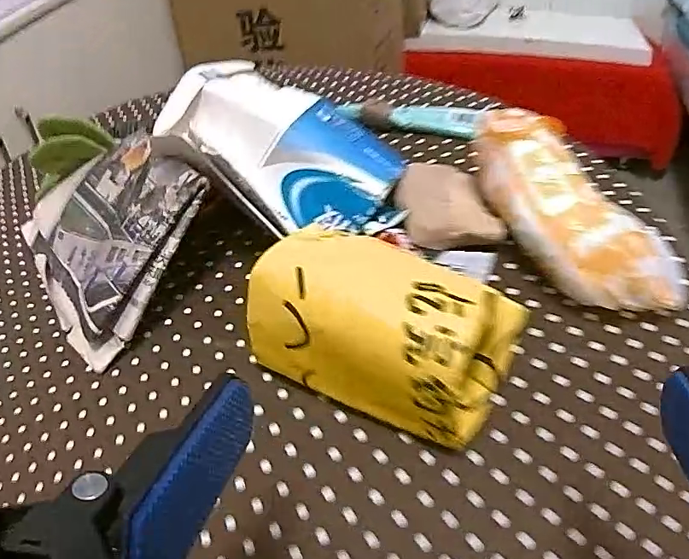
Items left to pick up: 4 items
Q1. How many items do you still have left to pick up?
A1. I have 4 items left to pick up.

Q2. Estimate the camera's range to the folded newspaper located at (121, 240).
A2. Roughly 24.1 centimeters.

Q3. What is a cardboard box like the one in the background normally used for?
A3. Packing, storing or shipping things.

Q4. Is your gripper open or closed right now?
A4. My gripper is open, with its two blue-padded fingers spread apart.

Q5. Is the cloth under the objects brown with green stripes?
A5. No, it's brown with white dots.

